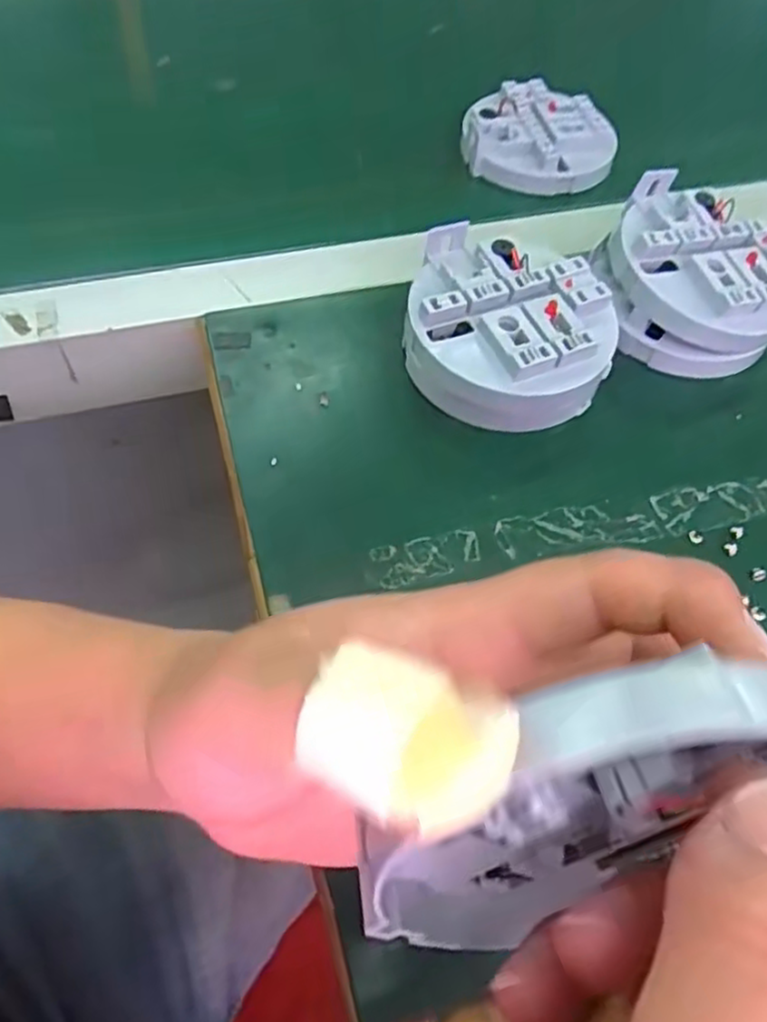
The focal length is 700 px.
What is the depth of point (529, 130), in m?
0.469
